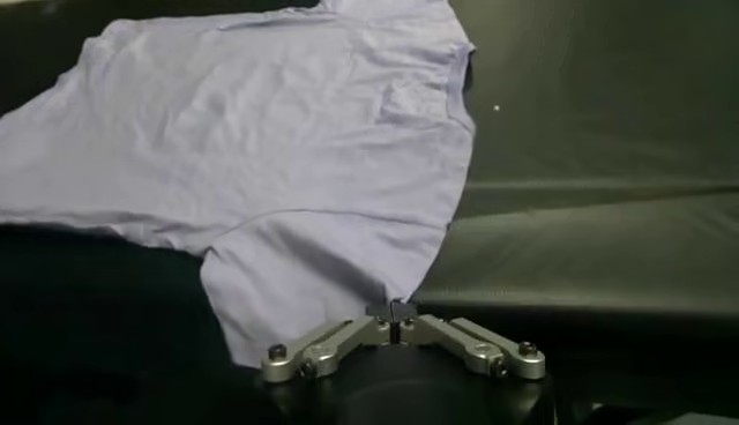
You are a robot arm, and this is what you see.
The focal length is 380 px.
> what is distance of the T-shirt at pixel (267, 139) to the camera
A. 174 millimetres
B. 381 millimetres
B
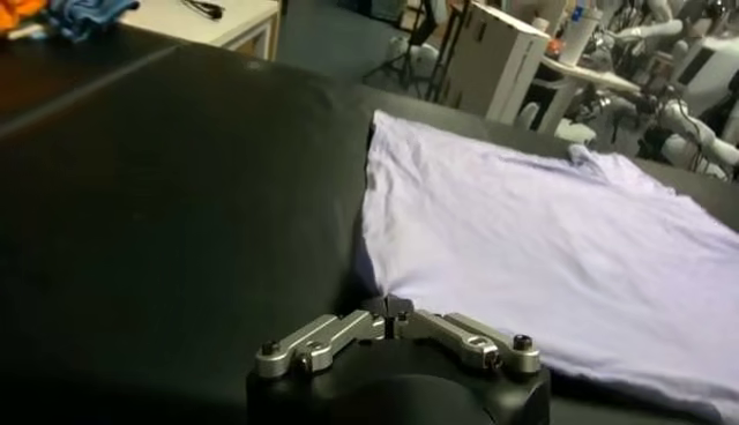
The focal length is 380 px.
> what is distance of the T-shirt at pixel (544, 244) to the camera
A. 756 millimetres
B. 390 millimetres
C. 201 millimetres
B
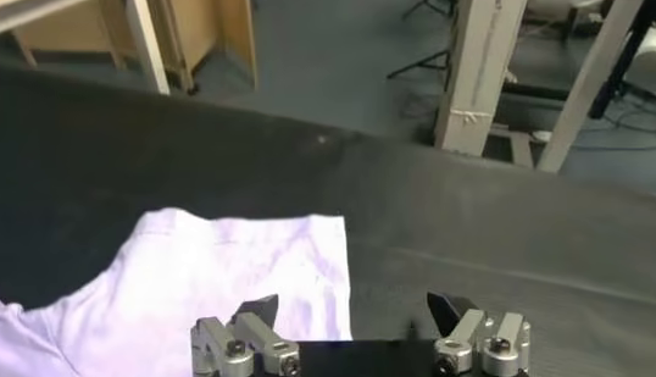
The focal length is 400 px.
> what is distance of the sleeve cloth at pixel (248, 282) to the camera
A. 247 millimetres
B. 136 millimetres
A
